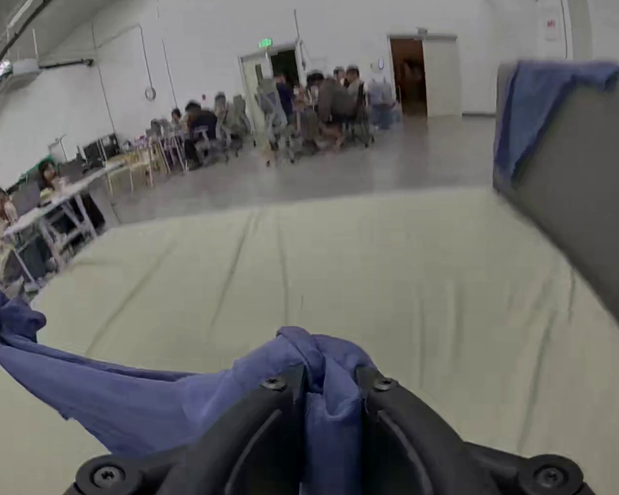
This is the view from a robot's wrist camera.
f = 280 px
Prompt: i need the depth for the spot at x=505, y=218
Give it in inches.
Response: 29.2 in

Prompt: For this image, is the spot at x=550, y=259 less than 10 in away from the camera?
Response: No

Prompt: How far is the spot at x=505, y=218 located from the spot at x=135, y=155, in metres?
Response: 5.411 m

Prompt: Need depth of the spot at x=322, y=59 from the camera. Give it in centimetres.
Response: 544.2 cm

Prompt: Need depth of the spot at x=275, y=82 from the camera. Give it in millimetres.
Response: 3103 mm

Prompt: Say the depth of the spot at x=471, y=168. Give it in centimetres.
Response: 270.1 cm

